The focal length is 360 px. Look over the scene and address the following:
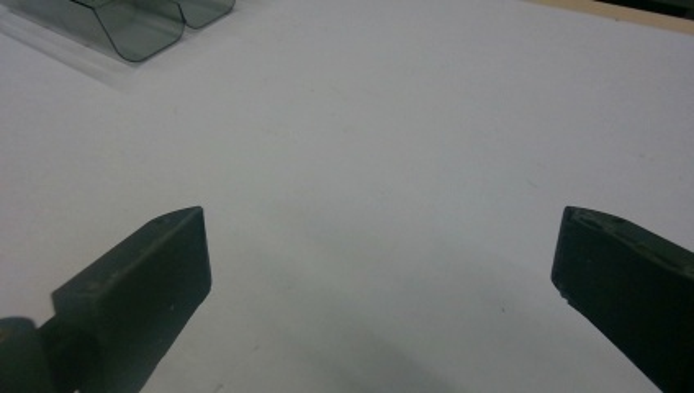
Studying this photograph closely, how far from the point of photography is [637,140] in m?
0.213

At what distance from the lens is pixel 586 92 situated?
0.799ft

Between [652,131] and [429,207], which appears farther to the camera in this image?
[652,131]

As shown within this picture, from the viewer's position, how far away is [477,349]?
0.138 m

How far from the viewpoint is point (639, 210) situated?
0.179 meters

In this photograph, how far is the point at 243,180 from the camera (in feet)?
0.641

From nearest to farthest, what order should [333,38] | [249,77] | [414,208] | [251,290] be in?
1. [251,290]
2. [414,208]
3. [249,77]
4. [333,38]

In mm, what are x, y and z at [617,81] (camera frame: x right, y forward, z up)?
(194, 252, 82)

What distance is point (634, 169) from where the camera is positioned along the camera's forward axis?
19.7 centimetres

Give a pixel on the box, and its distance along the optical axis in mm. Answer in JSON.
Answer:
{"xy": [130, 25], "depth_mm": 248}

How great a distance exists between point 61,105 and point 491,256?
28.8 cm

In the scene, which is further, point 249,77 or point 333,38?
point 333,38

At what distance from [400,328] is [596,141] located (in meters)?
0.170

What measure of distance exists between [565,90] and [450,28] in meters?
0.112

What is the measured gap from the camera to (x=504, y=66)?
26.6 centimetres

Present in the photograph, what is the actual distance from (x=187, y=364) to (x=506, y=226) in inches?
6.01

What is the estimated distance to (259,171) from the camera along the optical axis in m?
0.199

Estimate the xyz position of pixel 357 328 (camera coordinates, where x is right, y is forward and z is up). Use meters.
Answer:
(0.005, 0.143, -0.053)
